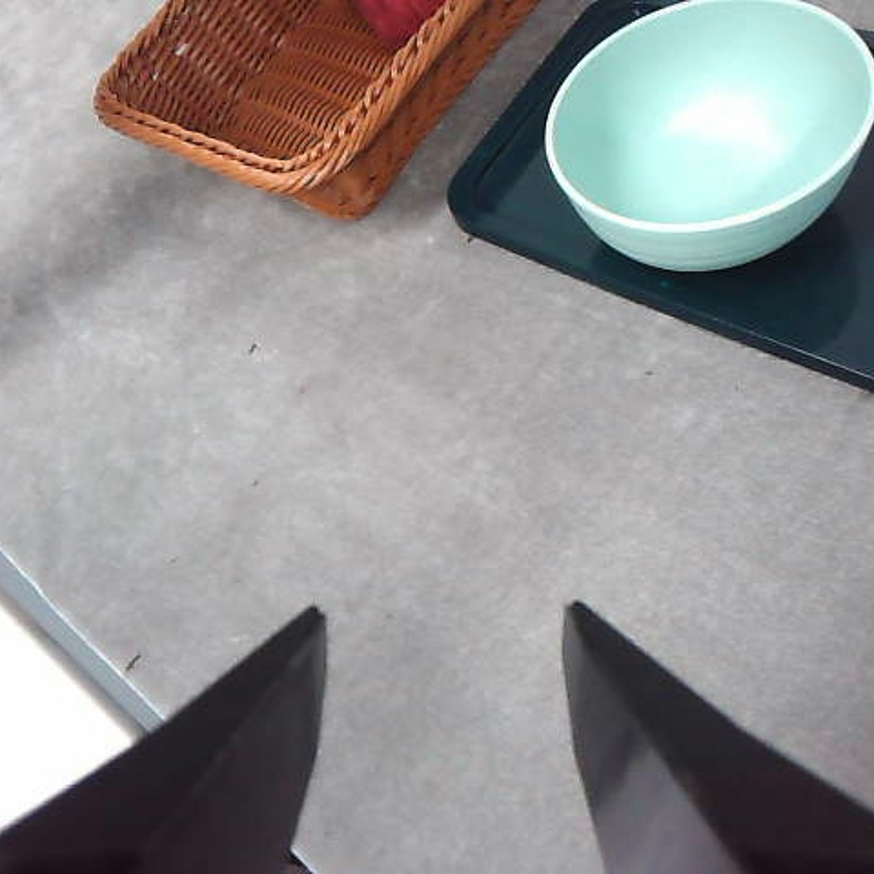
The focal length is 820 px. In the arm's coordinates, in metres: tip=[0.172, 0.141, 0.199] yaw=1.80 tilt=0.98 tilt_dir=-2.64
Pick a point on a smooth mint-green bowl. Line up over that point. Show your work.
Smooth mint-green bowl: pixel (707, 132)
Spot straight below the gripper: (641, 802)
Error right in the picture ≈ 0.066 m
Error up in the picture ≈ 0.269 m
Picture right, in the arm's axes = (cos(yaw), sin(yaw)) = (cos(1.80), sin(1.80)) = (-0.227, 0.974)
Picture up, in the arm's axes = (-sin(yaw), cos(yaw)) = (-0.974, -0.227)
Move = error right × picture right + error up × picture up = 0.066 × (-0.227, 0.974) + 0.269 × (-0.974, -0.227) = (-0.277, 0.003) m
Target = tip + move = (0.172, 0.141) + (-0.277, 0.003) = (-0.105, 0.144) m
Length of the move = √((-0.277)² + 0.003²) = 0.277 m
Already lined up (within 0.02 m)? 0.277 ≥ 0.02, so no
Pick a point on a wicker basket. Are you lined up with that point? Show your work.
Wicker basket: pixel (277, 95)
Spot straight below the gripper: (641, 802)
Error right in the picture ≈ -0.161 m
Error up in the picture ≈ 0.391 m
Picture right, in the arm's axes = (cos(yaw), sin(yaw)) = (cos(1.80), sin(1.80)) = (-0.227, 0.974)
Picture up, in the arm's axes = (-sin(yaw), cos(yaw)) = (-0.974, -0.227)
Move = error right × picture right + error up × picture up = -0.161 × (-0.227, 0.974) + 0.391 × (-0.974, -0.227) = (-0.344, -0.246) m
Target = tip + move = (0.172, 0.141) + (-0.344, -0.246) = (-0.172, -0.105) m
Length of the move = √((-0.344)² + (-0.246)²) = 0.423 m
Lined up (within 0.02 m)? 0.423 ≥ 0.02, so no
